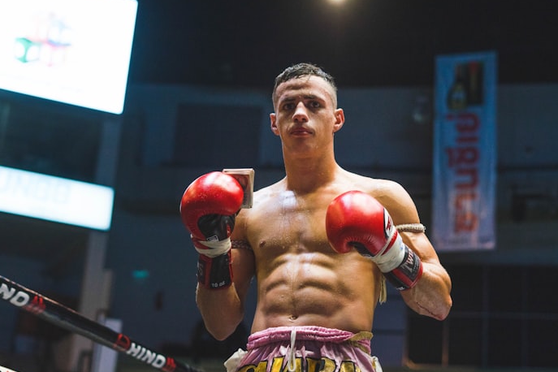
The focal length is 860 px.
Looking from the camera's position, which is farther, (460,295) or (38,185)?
(460,295)

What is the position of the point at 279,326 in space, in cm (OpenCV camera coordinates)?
(0, 38, 233)

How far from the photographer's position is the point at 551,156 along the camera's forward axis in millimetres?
15161

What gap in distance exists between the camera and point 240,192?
2.24 m

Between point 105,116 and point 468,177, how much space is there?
17.7ft

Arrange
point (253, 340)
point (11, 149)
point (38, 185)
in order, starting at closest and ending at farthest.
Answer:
point (253, 340)
point (38, 185)
point (11, 149)

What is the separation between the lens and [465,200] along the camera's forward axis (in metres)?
12.2

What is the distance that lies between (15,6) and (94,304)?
15.2 feet

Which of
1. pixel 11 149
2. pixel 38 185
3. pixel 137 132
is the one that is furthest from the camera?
pixel 137 132

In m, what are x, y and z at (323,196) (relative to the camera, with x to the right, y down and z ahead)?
(0.13, 0.03, 2.54)

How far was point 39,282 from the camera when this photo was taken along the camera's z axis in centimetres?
1620

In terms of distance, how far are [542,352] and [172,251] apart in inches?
264

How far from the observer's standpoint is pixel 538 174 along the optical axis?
15086mm

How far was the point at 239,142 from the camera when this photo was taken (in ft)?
53.5

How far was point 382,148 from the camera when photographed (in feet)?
52.1

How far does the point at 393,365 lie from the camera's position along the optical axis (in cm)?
1460

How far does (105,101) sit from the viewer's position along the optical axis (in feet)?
30.5

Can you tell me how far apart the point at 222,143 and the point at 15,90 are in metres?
7.41

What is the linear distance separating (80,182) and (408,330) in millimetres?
6461

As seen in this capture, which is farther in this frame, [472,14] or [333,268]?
[472,14]

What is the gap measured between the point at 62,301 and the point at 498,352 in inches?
306

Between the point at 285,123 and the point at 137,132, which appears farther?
the point at 137,132

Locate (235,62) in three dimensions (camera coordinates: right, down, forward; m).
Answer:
(-0.79, -2.21, 15.59)
